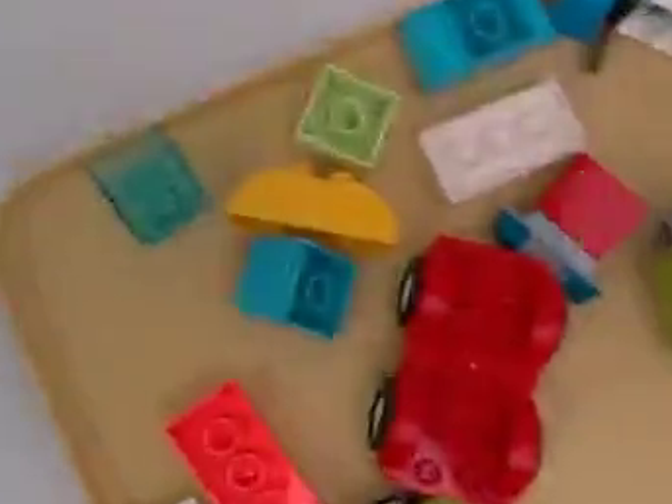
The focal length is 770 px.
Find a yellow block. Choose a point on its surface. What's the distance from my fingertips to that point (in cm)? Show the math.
Where the fingertips would meet: at (322, 487), depth ≈ 9.5 cm
Yellow block: at (314, 210), depth ≈ 28.6 cm
Forward = object depth − fingertip depth = 28.6 − 9.5 = 19.1 cm
Right of the fingertips ≈ -0.2 cm
Down from the fingertips ≈ -3.4 cm
Straight-line distance = √(forward² + right² + down²) = √(19.1² + (-0.2)² + (-3.4)²) = 19.4 cm
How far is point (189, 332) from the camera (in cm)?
30.6
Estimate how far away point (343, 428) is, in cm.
30.4
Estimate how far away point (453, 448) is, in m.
0.28
